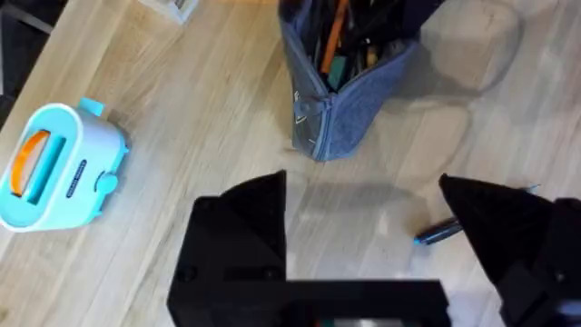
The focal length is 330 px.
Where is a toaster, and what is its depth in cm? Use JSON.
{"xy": [56, 168], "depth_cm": 33.2}
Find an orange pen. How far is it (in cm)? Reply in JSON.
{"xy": [332, 38], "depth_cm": 37.2}
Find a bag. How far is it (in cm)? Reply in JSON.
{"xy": [345, 89], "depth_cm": 30.1}
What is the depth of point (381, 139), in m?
0.39
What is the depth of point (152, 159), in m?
0.42
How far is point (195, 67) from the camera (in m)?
0.43
